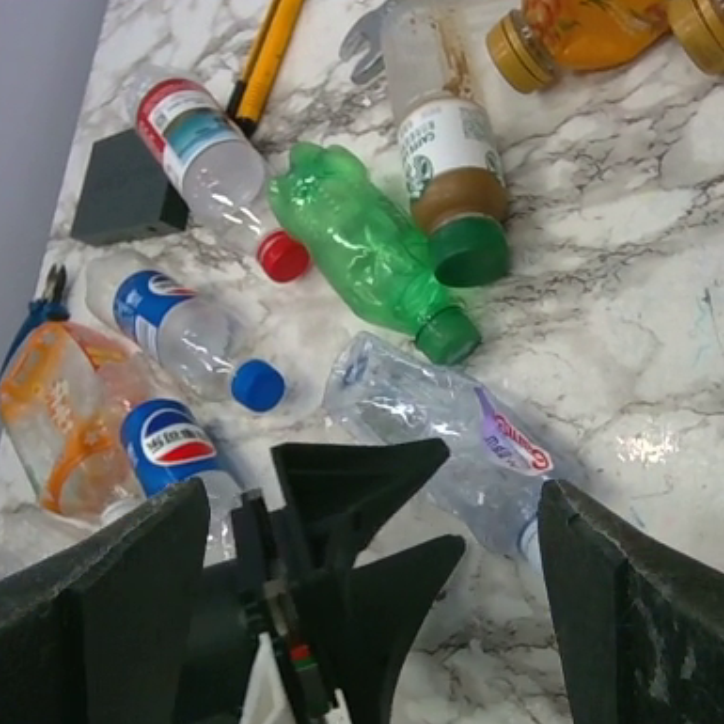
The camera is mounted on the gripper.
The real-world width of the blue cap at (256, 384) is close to 33 millimetres.
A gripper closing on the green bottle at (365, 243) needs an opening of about 56 millimetres.
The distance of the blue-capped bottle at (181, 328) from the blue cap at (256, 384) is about 80 millimetres.
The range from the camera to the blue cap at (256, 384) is 454 millimetres.
